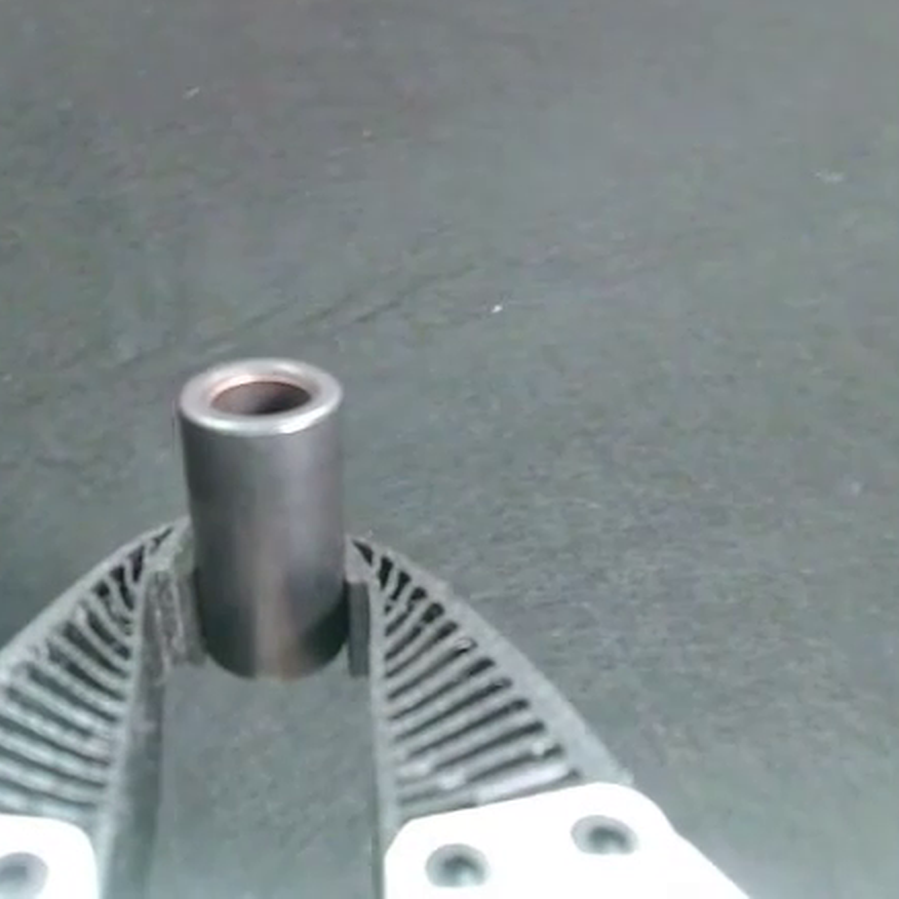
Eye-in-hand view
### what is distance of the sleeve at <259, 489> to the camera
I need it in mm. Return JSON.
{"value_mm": 109}

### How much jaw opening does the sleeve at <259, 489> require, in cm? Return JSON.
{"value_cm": 1.9}

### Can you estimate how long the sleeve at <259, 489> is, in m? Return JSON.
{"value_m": 0.041}

